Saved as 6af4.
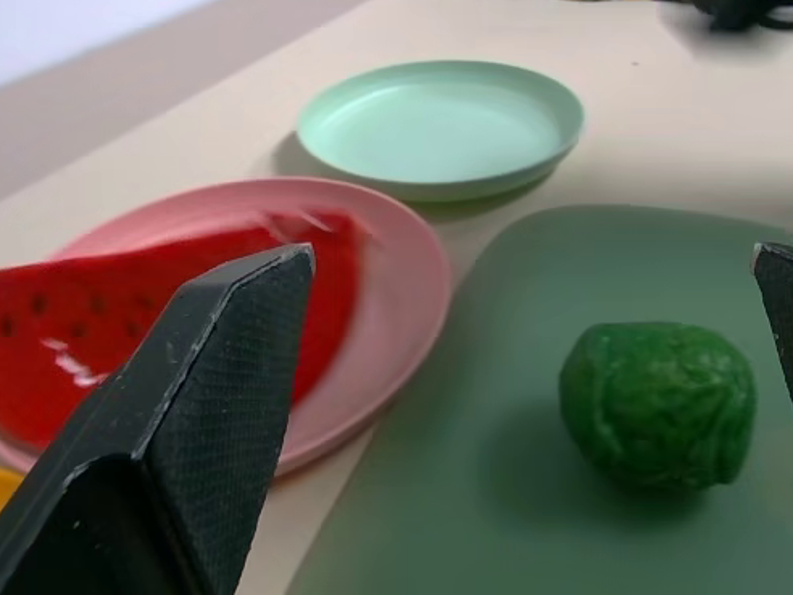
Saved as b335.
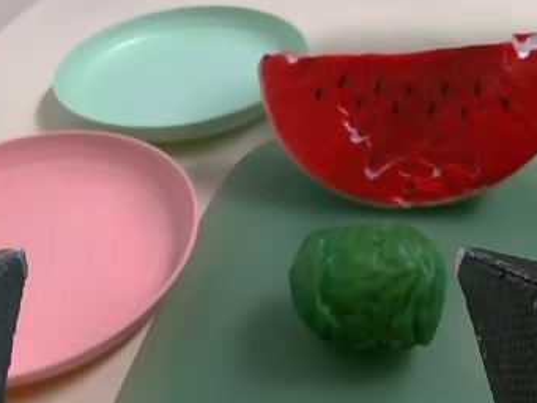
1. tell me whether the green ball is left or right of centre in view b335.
Right.
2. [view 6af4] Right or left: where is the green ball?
Right.
